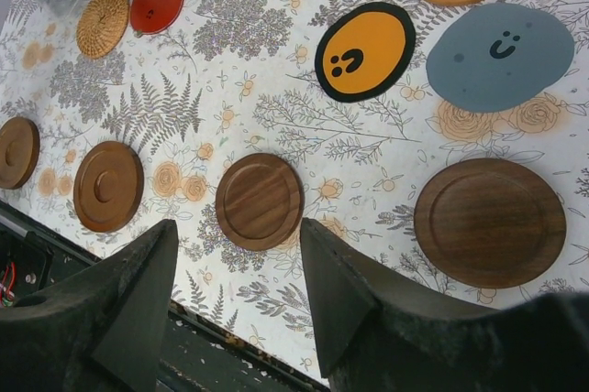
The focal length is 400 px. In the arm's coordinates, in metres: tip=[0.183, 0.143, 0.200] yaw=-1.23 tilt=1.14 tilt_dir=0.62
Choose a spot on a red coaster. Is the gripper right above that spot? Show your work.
Red coaster: at (157, 3)
Where the gripper would land: (370, 239)
Gap right in the picture ≈ -0.235 m
Gap up in the picture ≈ 0.292 m
Picture right, in the arm's axes = (cos(yaw), sin(yaw)) = (cos(-1.23), sin(-1.23)) = (0.334, -0.942)
Picture up, in the arm's axes = (-sin(yaw), cos(yaw)) = (0.942, 0.334)
Move = gap right × picture right + gap up × picture up = -0.235 × (0.334, -0.942) + 0.292 × (0.942, 0.334) = (0.197, 0.319) m
Target = tip + move = (0.183, 0.143) + (0.197, 0.319) = (0.380, 0.462) m
Distance to move = √(0.197² + 0.319²) = 0.375 m
Lined up (within 0.02 m)? 0.375 ≥ 0.02, so no
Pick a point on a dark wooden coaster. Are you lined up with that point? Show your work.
Dark wooden coaster: at (489, 211)
Where the gripper would land: (370, 239)
Gap right in the picture ≈ 0.084 m
Gap up in the picture ≈ 0.017 m
Picture right, in the arm's axes = (cos(yaw), sin(yaw)) = (cos(-1.23), sin(-1.23)) = (0.334, -0.942)
Picture up, in the arm's axes = (-sin(yaw), cos(yaw)) = (0.942, 0.334)
Move = gap right × picture right + gap up × picture up = 0.084 × (0.334, -0.942) + 0.017 × (0.942, 0.334) = (0.044, -0.073) m
Target = tip + move = (0.183, 0.143) + (0.044, -0.073) = (0.227, 0.070) m
Distance to move = √(0.044² + (-0.073)²) = 0.085 m
Lined up (within 0.02 m)? 0.085 ≥ 0.02, so no
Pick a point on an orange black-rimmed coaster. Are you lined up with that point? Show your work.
Orange black-rimmed coaster: at (367, 43)
Where the gripper would land: (370, 239)
Gap right in the picture ≈ 0.010 m
Gap up in the picture ≈ 0.166 m
Picture right, in the arm's axes = (cos(yaw), sin(yaw)) = (cos(-1.23), sin(-1.23)) = (0.334, -0.942)
Picture up, in the arm's axes = (-sin(yaw), cos(yaw)) = (0.942, 0.334)
Move = gap right × picture right + gap up × picture up = 0.010 × (0.334, -0.942) + 0.166 × (0.942, 0.334) = (0.160, 0.046) m
Target = tip + move = (0.183, 0.143) + (0.160, 0.046) = (0.343, 0.189) m
Distance to move = √(0.160² + 0.046²) = 0.166 m
Lined up (within 0.02 m)? 0.166 ≥ 0.02, so no
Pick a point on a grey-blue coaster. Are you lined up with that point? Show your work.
Grey-blue coaster: at (503, 52)
Where the gripper would land: (370, 239)
Gap right in the picture ≈ 0.105 m
Gap up in the picture ≈ 0.132 m
Picture right, in the arm's axes = (cos(yaw), sin(yaw)) = (cos(-1.23), sin(-1.23)) = (0.334, -0.942)
Picture up, in the arm's axes = (-sin(yaw), cos(yaw)) = (0.942, 0.334)
Move = gap right × picture right + gap up × picture up = 0.105 × (0.334, -0.942) + 0.132 × (0.942, 0.334) = (0.159, -0.055) m
Target = tip + move = (0.183, 0.143) + (0.159, -0.055) = (0.342, 0.088) m
Distance to move = √(0.159² + (-0.055)²) = 0.168 m
Lined up (within 0.02 m)? 0.168 ≥ 0.02, so no
